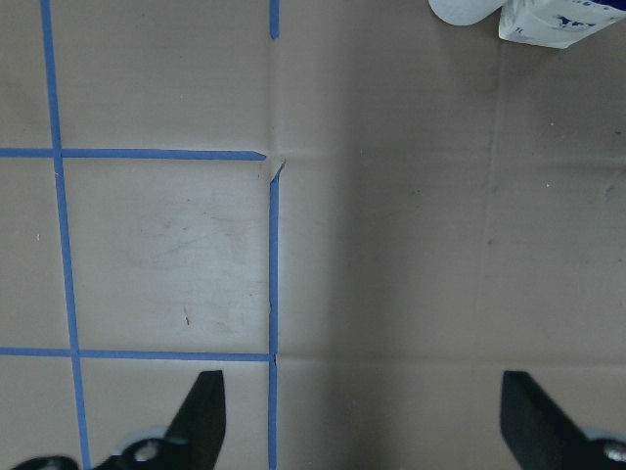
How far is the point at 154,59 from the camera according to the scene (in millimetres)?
485

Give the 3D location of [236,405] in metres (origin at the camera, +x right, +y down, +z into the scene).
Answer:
(-0.098, 0.209, 0.560)

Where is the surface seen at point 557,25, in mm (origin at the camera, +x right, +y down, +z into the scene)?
(223, -195, 418)

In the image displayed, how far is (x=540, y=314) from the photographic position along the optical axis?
1.744 ft

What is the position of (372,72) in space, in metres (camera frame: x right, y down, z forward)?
(0.060, -0.175, 0.484)

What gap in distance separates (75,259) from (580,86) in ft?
1.95

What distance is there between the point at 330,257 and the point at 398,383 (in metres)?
0.18

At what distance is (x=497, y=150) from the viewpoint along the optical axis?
497 millimetres

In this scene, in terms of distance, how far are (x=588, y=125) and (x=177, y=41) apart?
1.478 feet

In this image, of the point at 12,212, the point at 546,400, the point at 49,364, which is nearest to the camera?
the point at 546,400

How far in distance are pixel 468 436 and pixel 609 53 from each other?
46.6 cm

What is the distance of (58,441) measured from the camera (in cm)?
57.2

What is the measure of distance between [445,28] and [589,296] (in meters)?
0.34

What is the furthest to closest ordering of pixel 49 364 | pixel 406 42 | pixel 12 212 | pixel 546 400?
pixel 49 364
pixel 12 212
pixel 406 42
pixel 546 400

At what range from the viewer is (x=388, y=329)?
1.765 ft

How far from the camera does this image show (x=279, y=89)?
489 mm

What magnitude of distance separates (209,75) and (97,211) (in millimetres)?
199

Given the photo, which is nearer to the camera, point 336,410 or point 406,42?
point 406,42

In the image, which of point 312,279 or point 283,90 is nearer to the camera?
point 283,90

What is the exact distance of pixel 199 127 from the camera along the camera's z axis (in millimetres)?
498

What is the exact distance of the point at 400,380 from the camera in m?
0.55

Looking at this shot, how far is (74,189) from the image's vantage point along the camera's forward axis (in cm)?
51.3

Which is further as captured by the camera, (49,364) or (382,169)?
(49,364)
